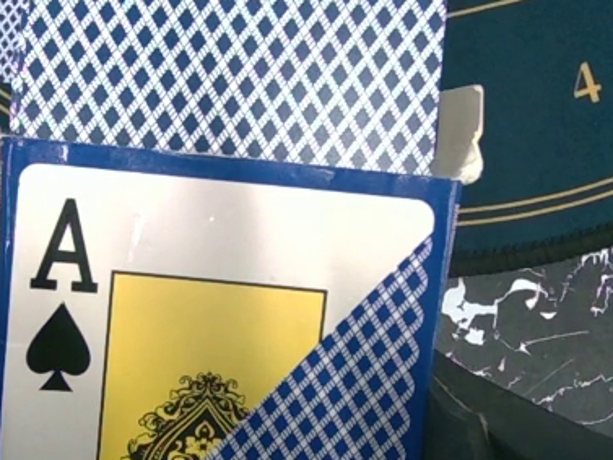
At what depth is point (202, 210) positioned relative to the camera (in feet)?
0.32

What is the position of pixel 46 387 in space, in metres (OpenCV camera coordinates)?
(-0.037, 0.022, 0.096)

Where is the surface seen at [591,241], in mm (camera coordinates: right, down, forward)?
(109, 5, 288)

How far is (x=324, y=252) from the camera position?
4.00 inches

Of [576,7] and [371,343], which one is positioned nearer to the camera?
[371,343]

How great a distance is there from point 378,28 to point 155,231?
0.04m

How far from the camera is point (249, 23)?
0.334 feet

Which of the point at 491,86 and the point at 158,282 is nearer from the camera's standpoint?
the point at 158,282

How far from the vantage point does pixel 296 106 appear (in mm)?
102

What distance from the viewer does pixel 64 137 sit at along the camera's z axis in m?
0.10

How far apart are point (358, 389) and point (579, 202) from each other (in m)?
0.21

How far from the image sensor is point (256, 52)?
102mm

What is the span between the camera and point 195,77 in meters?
0.10

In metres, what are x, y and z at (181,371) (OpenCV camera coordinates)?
(-0.018, 0.020, 0.099)

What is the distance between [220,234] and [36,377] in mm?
33

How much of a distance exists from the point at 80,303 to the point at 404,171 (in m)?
0.05

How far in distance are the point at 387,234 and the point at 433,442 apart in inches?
1.20

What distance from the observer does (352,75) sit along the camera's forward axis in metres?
0.10

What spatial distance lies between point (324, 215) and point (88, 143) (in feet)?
0.11

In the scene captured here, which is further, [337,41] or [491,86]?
[491,86]

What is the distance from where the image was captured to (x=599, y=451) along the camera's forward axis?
0.270 feet
